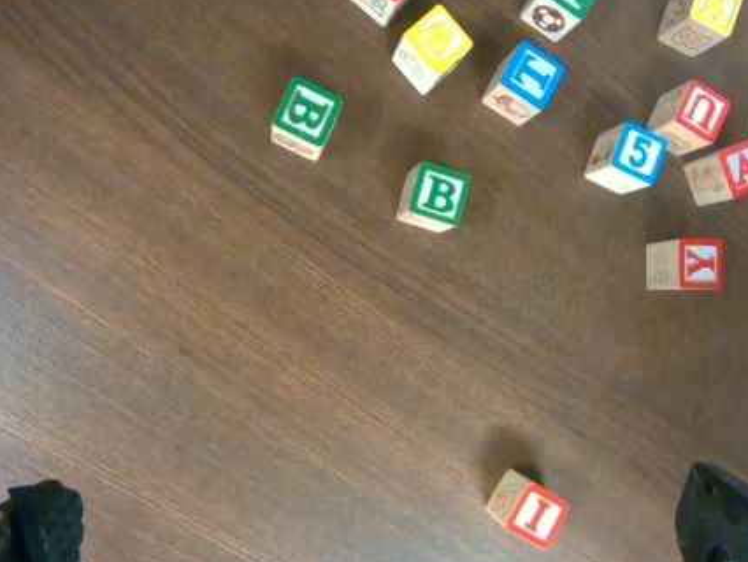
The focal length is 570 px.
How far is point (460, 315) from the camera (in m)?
0.353
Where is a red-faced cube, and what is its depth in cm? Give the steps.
Position in the image: (527, 510)
Opposite edges: (496, 491), (559, 528)
Size in pixels = √((559 − 496)² + (528 − 491)²) = 73 px
True size ≈ 4.1 cm
Distance from the camera = focal length × true size / size in pixels = 570 × 4.1 / 73 = 32.0 cm
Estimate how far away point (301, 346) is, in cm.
33.7
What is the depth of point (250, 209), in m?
0.333
